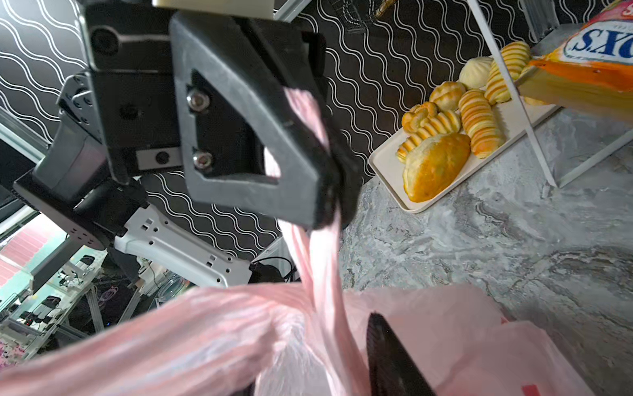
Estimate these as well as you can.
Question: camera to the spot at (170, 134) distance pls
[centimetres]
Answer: Estimated at 11.3 cm.

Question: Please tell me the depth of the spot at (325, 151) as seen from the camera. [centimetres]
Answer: It's about 6.1 cm away.

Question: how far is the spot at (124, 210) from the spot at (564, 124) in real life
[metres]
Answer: roughly 0.671 m

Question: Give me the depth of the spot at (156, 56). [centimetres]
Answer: That's 9.1 cm.

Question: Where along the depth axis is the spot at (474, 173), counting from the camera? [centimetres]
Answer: Its depth is about 47.6 cm.

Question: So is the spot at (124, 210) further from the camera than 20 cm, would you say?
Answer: yes

